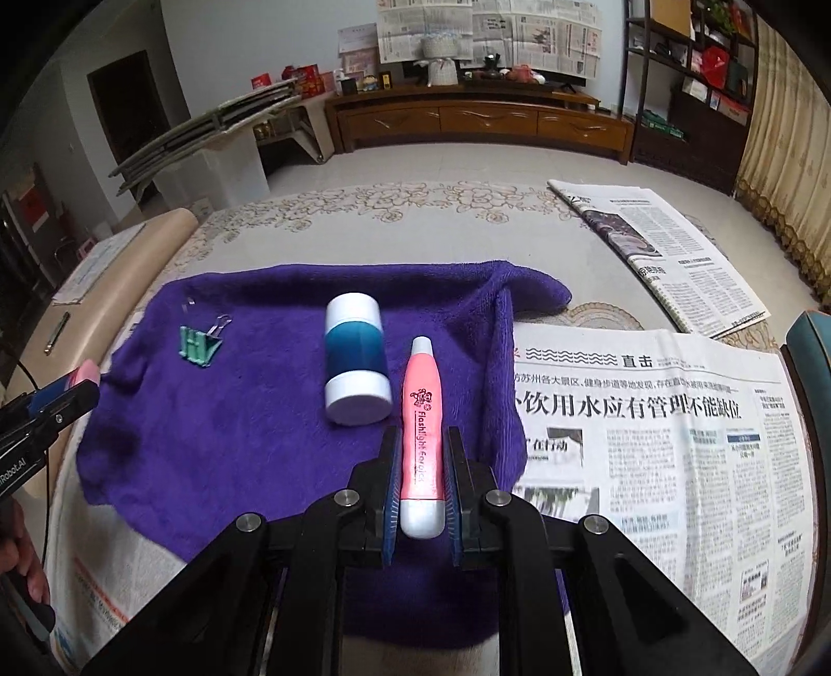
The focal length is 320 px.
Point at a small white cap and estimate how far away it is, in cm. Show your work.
Pixel: (347, 306)
Opposite edges: (325, 313), (379, 311)
Span in pixels = √((379 - 325)² + (313 - 311)²) = 54 px
Real span ≈ 3.3 cm
Depth = focal length · real span / span in pixels = 320 · 3.3 / 54 = 19.6 cm
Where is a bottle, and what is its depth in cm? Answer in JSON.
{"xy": [419, 517], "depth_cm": 10.2}
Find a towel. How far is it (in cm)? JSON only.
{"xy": [186, 446], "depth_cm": 17.9}
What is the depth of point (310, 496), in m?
0.16
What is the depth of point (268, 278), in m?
0.23
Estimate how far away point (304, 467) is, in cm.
16.8
